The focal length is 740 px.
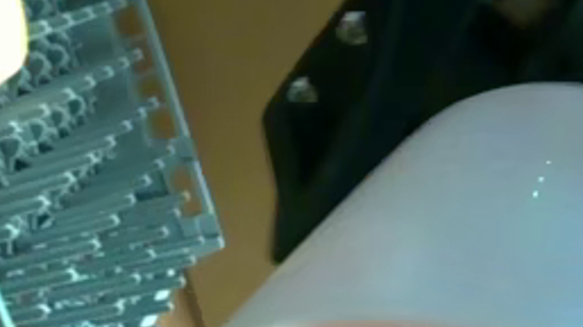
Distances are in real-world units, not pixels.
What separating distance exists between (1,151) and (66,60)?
185 mm

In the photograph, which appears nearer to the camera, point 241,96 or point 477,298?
point 477,298

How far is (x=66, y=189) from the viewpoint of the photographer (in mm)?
659

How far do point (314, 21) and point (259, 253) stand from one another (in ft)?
0.975

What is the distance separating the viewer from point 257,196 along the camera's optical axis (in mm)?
956

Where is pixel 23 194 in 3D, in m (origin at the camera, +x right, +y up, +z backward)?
(-0.195, -0.021, -0.516)

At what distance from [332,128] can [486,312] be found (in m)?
0.089

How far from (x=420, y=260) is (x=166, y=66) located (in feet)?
2.580

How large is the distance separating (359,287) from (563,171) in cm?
4.0

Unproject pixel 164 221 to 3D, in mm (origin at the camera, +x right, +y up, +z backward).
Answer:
(-128, -58, -735)

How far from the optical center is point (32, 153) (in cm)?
62.7

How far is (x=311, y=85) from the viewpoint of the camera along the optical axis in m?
0.185

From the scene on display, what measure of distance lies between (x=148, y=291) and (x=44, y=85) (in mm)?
226

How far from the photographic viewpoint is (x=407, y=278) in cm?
9.2

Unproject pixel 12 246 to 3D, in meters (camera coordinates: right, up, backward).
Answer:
(-0.230, -0.068, -0.579)

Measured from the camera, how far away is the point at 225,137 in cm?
94.2

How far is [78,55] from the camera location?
76.4 cm

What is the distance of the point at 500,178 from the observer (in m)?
0.111

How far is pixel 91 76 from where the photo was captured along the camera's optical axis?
0.626m
